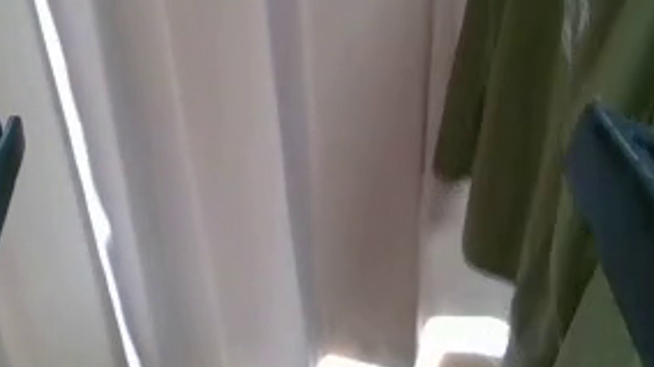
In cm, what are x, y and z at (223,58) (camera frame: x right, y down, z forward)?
(-10.3, -12.3, 72.5)

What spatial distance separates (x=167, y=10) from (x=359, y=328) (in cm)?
57.6

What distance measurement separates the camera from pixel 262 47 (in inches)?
28.31

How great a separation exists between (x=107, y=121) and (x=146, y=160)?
3.17 inches

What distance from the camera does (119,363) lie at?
85.6 centimetres

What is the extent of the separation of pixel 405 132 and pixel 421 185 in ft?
0.310

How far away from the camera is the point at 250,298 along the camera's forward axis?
94.2cm

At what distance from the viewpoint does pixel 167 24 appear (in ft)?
2.271

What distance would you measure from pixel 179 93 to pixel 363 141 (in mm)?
240

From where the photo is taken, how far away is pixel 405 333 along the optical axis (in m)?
1.117

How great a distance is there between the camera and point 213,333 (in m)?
0.964

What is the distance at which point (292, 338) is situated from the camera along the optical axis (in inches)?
39.04

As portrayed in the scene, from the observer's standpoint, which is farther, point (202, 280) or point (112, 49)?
point (202, 280)

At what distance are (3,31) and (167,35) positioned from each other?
0.162 metres

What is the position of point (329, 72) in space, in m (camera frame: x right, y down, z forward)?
(0.000, -0.120, 0.804)

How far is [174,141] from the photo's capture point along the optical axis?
0.766 m

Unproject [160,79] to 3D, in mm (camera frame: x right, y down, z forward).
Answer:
(-164, -103, 717)

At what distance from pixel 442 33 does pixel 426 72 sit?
0.047 metres

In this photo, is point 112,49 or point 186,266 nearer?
point 112,49

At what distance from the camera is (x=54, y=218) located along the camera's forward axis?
2.330ft
